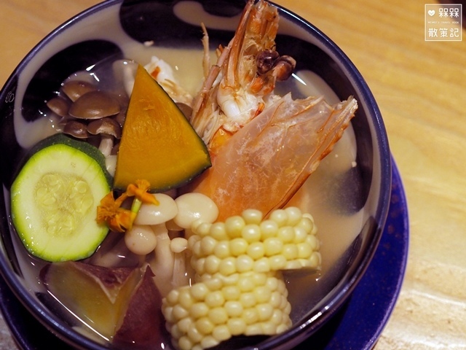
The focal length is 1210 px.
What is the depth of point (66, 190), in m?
0.466
